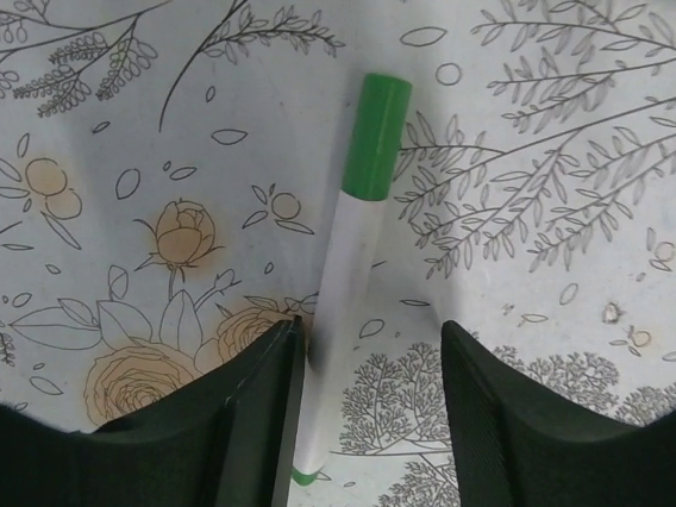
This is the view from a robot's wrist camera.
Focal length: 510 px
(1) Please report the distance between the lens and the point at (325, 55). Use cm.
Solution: 13.0 centimetres
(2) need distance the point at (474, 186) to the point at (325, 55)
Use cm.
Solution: 5.2 centimetres
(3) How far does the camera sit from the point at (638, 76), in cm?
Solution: 12.8 centimetres
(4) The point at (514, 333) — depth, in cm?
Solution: 15.2 centimetres
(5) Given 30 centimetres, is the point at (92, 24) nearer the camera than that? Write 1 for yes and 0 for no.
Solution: 1
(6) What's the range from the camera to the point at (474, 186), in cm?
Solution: 13.9 centimetres
